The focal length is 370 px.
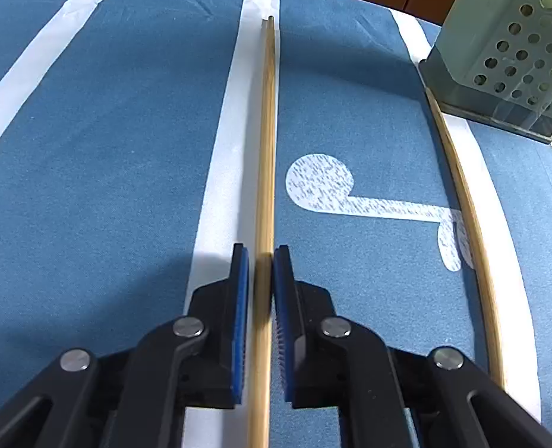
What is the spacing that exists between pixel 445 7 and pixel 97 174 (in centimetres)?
151.6

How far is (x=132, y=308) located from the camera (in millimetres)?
114

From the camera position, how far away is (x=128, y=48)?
18.0cm

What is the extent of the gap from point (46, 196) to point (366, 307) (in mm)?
132

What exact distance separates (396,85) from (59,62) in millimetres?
208

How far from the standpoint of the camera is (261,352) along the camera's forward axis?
113 mm

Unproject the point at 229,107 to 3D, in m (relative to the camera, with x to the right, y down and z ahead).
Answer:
(-0.023, -0.057, 0.172)

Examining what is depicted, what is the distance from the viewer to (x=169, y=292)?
0.395 feet

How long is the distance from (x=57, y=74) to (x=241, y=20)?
0.127m

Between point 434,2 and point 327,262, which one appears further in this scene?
point 434,2

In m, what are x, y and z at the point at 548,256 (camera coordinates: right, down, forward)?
(0.157, 0.026, 0.168)

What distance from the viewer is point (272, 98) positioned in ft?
0.588

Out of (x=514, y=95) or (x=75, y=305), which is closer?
(x=75, y=305)

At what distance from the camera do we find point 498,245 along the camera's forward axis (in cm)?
16.4

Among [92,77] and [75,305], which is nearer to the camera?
[75,305]

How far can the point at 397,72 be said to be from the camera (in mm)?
225

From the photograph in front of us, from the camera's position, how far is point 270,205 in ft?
0.471

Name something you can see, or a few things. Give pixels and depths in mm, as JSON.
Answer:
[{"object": "long bamboo chopstick", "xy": [265, 137], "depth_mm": 164}, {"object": "pale green perforated utensil holder", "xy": [527, 49], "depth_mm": 165}]
